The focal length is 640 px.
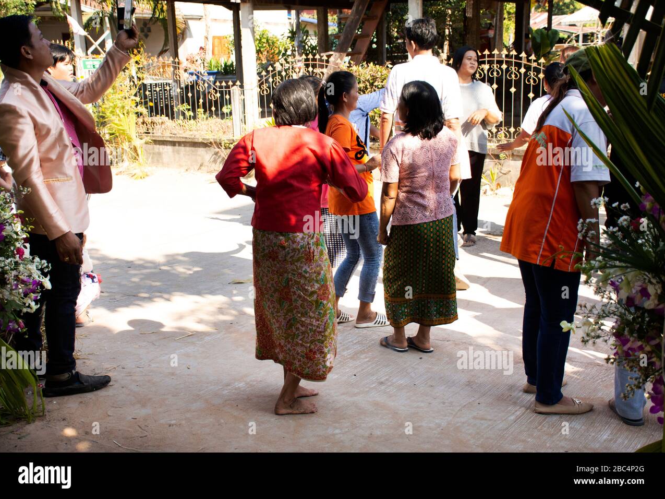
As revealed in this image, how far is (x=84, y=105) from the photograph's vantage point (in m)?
4.05

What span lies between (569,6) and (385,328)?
55.4 meters

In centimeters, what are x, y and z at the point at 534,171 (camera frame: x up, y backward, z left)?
(39, -319, -100)

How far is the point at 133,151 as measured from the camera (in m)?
11.8

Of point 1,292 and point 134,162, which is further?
point 134,162

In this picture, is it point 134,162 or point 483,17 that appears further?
point 483,17

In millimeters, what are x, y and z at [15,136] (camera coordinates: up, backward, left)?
(560, -3190, 1571)

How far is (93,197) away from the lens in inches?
396

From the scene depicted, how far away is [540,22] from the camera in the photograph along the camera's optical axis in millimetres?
30848

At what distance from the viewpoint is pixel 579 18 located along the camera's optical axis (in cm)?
2471

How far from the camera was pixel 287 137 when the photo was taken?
3160mm

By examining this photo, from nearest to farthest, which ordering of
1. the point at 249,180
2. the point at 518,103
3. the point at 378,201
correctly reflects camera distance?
the point at 378,201
the point at 249,180
the point at 518,103

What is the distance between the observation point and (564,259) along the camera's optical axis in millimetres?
3061

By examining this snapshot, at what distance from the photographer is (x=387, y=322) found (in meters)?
4.73

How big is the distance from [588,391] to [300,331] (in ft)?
5.55

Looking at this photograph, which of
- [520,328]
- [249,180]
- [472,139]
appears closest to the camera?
[520,328]

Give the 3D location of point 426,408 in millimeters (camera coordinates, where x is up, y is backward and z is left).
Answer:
(-846, -3417, -498)

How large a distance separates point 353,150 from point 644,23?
121 inches

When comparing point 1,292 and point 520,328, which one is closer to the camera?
point 1,292

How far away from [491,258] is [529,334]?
2.75 metres

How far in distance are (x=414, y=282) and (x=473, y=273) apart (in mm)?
1903

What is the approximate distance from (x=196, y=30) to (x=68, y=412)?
31.4 metres

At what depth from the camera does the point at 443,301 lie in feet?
13.3
